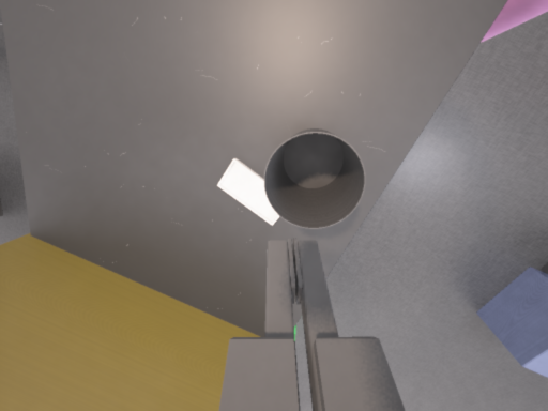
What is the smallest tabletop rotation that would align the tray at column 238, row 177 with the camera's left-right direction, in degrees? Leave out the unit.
36
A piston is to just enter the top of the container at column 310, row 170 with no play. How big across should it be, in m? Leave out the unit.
0.126
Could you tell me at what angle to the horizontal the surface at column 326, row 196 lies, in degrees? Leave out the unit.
89
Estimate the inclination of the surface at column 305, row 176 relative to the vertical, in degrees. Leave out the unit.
90
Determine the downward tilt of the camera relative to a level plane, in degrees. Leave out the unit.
66
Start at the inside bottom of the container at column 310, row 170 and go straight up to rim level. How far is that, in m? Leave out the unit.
0.182
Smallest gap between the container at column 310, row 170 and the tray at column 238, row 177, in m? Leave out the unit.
0.035
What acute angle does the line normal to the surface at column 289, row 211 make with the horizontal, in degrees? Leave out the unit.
0
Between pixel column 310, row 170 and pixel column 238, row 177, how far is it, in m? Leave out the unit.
0.162
